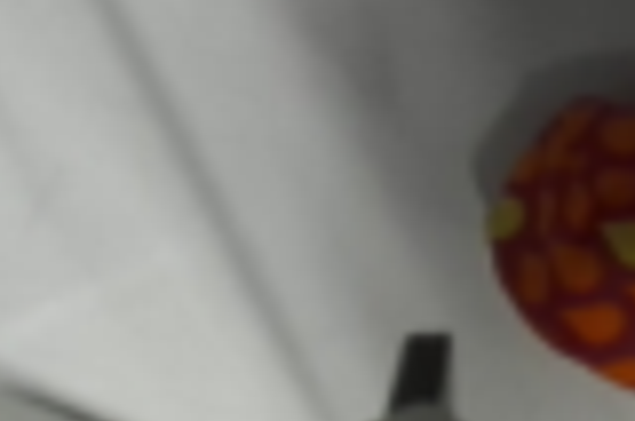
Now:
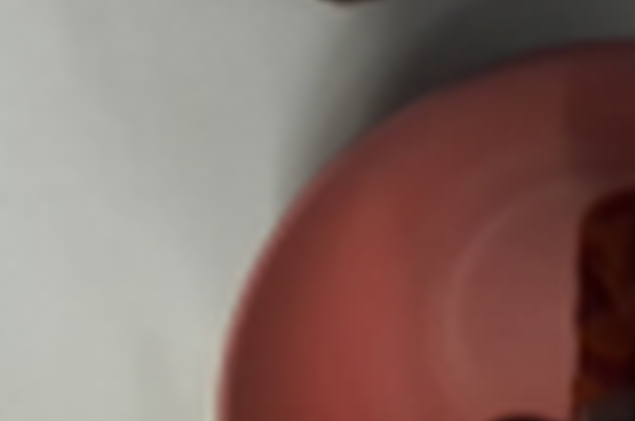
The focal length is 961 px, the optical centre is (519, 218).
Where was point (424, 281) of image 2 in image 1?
out of view
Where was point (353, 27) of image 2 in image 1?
out of view
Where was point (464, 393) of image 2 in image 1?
out of view
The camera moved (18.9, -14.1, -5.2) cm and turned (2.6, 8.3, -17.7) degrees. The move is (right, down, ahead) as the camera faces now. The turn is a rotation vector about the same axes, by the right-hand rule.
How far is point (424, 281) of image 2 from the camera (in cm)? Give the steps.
In image 1: out of view, so can't triangulate
Estimated depth ≈ 25.2 cm
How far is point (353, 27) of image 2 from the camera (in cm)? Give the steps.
In image 1: out of view, so can't triangulate
Estimated depth ≈ 23.9 cm
